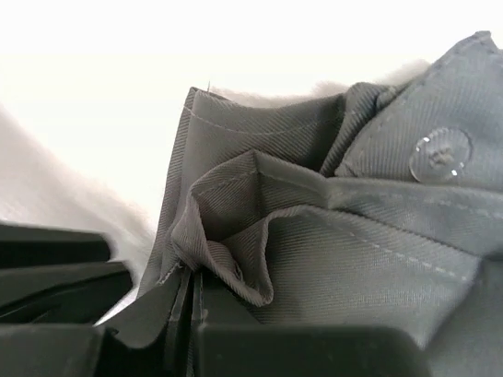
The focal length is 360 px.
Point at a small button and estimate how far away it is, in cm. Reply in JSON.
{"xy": [440, 157], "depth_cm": 11.0}
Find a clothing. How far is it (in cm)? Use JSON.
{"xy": [350, 207], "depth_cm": 11.9}
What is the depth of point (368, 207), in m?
0.118
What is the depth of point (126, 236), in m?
0.156
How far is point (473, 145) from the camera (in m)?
0.107
